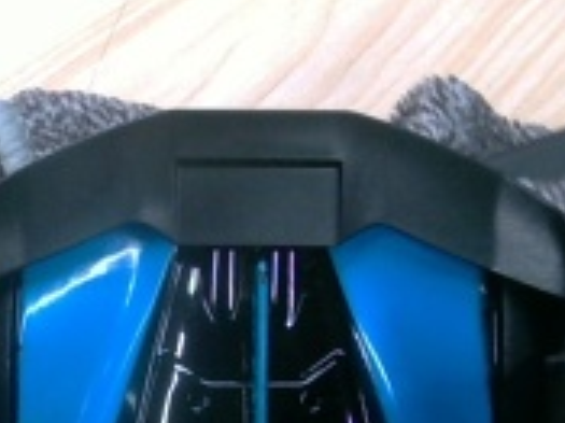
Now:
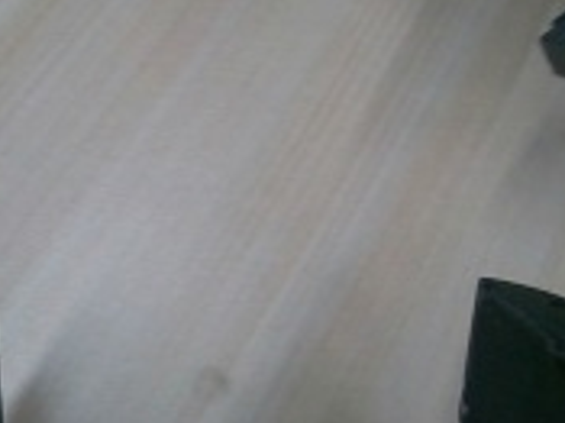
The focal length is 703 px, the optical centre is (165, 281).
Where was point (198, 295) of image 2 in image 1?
out of view
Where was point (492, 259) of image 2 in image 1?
out of view
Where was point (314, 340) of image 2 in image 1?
out of view
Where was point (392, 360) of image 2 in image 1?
out of view
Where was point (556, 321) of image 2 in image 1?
on the gripper
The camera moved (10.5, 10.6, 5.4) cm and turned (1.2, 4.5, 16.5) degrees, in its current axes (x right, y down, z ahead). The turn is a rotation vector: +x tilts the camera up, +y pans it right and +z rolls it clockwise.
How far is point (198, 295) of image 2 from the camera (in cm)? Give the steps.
In image 1: out of view, so can't triangulate
Depth ≈ 13.1 cm
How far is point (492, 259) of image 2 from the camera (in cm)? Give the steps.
In image 1: out of view, so can't triangulate
Depth ≈ 13.7 cm
